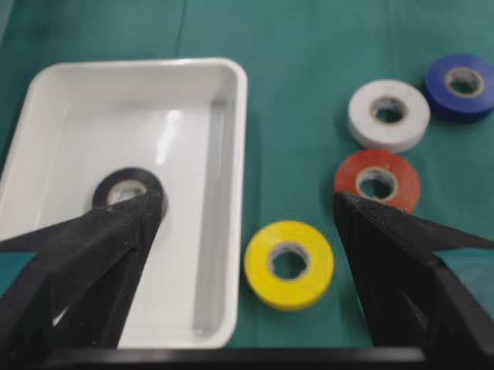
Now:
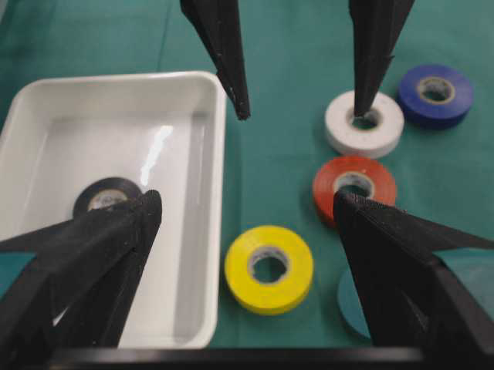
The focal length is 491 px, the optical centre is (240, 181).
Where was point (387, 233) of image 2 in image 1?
on the gripper
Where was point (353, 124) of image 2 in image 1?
[377, 116]
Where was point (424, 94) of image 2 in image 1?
[451, 86]
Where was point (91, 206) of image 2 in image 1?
[110, 197]
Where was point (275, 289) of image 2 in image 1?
[295, 285]
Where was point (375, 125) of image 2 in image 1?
[400, 118]
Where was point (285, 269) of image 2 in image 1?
[305, 265]
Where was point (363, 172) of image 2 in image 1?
[387, 167]
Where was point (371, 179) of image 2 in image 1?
[394, 175]
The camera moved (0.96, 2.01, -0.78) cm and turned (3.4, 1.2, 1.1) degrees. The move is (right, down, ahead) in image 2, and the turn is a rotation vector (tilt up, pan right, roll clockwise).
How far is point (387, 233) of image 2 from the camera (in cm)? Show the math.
In image 1: it moves with the camera, so can't triangulate
Depth by eye ≈ 11.9 cm
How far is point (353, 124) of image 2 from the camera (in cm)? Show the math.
In image 1: (377, 116)
Lens distortion: small
With the camera's turn undone = (377, 116) rotated by (-3.4, -1.2, -1.1) degrees = (364, 143)
Parallax in y = 143 - 124 = 19 px
Pixels from centre = 143 - 181 = -38 px
Depth = (focal length × move down - pixels from centre × move ahead) / parallax = (491 × 2.01 - (-38) × (-0.78)) / 19 = (986.91 - 29.64) / 19 = 957.27 / 19 = 50.4 cm
